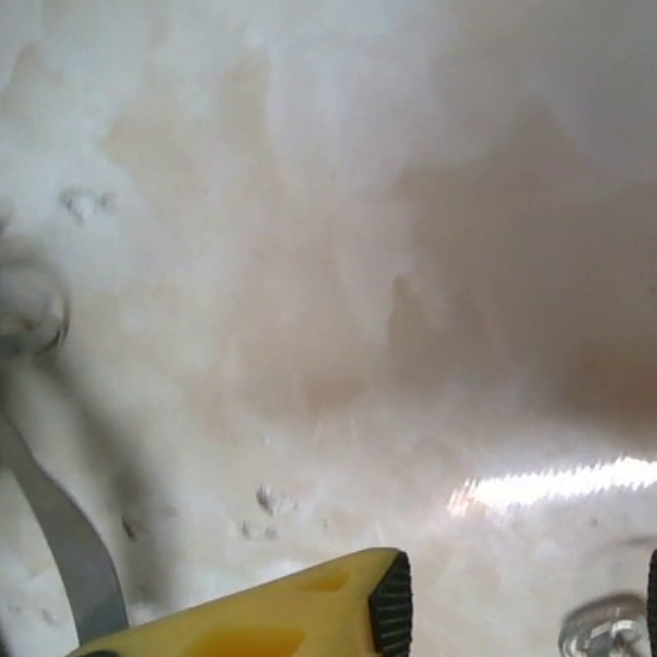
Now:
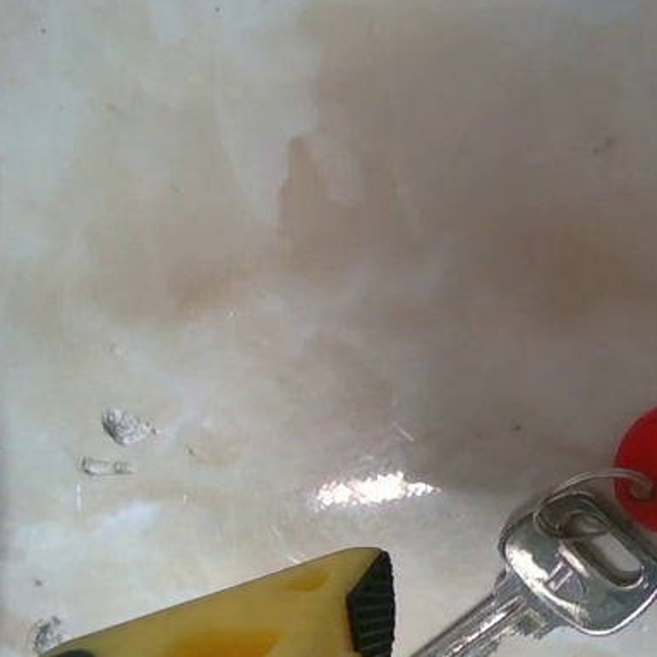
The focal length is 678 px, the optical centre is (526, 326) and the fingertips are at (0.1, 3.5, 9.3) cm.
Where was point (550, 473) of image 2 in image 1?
[620, 566]
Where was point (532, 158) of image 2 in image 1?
[597, 297]
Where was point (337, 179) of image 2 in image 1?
[433, 311]
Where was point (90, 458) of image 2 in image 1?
[248, 524]
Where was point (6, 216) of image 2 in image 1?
[181, 334]
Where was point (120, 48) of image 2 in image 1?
[261, 207]
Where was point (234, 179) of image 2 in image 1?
[351, 309]
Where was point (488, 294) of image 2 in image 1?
[564, 409]
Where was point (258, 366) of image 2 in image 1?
[376, 460]
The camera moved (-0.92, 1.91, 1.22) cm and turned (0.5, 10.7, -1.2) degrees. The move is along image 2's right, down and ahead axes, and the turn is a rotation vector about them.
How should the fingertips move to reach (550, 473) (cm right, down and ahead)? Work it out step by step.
Same point in image 1: (620, 566)
Lens distortion: small
Without the rotation = (620, 566) rotated by (-0.5, -10.7, 1.2) degrees = (488, 571)
Parallax in y = 571 - 473 = 98 px
Pixels from centre = 571 - 326 = 245 px
Depth = (focal length × move down - pixels from centre × move ahead) / parallax = (678 × 1.91 - 245 × 1.22) / 98 = (1294.98 - 298.9) / 98 = 996.08 / 98 = 10.2 cm
Right of the camera = (x - centre x) × depth / focal length = (550 - 526) × 10.2 / 678 = 0.4 cm
Down from the camera = (y - centre y) × depth / focal length = (473 - 326) × 10.2 / 678 = 2.2 cm
Offset = (right, down, depth) - fingertips = (0.4, 2.2, 10.2) - (0.1, 3.5, 9.3) = (0.3, -1.3, 0.9) cm
Between the fingers? maybe
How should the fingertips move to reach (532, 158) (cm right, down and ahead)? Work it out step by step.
Same point in image 1: (597, 297)
Lens distortion: small
Without the rotation = (597, 297) rotated by (-0.5, -10.7, 1.2) degrees = (471, 303)
Parallax in y = 303 - 158 = 145 px
Pixels from centre = 303 - 326 = -23 px
Depth = (focal length × move down - pixels from centre × move ahead) / parallax = (678 × 1.91 - (-23) × 1.22) / 145 = (1294.98 - (-28.06)) / 145 = 1323.04 / 145 = 9.1 cm
Right of the camera = (x - centre x) × depth / focal length = (532 - 526) × 9.1 / 678 = 0.1 cm
Down from the camera = (y - centre y) × depth / focal length = (158 - 326) × 9.1 / 678 = -2.3 cm
Offset = (right, down, depth) - fingertips = (0.1, -2.3, 9.1) - (0.1, 3.5, 9.3) = (0.0, -5.8, -0.2) cm
Between the fingers? no
